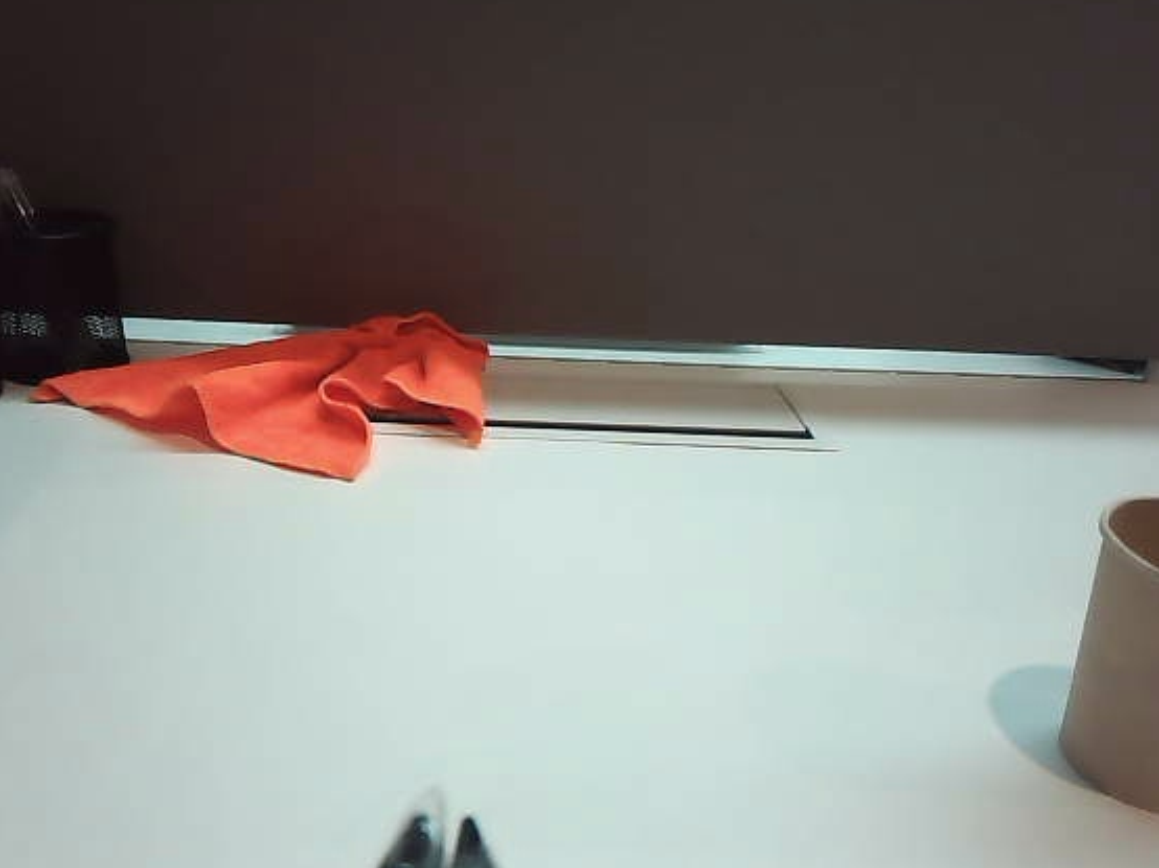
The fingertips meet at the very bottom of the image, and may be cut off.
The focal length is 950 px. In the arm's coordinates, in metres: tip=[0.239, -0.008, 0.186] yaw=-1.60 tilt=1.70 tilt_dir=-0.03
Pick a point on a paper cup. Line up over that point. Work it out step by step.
Paper cup: pixel (1122, 739)
Going straight down, the gripper lands: below the picture
Error right in the picture ~ 0.210 m
Error up in the picture ~ 0.195 m
Picture right, in the arm's axes = (cos(yaw), sin(yaw)) = (cos(-1.60), sin(-1.60)) = (-0.029, -1.000)
Picture up, in the arm's axes = (-sin(yaw), cos(yaw)) = (1.000, -0.029)
Move = error right * picture right + error up * picture up = 0.210 * (-0.029, -1.000) + 0.195 * (1.000, -0.029) = (0.189, -0.216) m
Target = tip + move = (0.239, -0.008) + (0.189, -0.216) = (0.428, -0.224) m
Length of the move = sqrt(0.189**2 + (-0.216)**2) = 0.287 m
Lined up to begin with (within 0.02 m)? 0.287 >= 0.02, so no
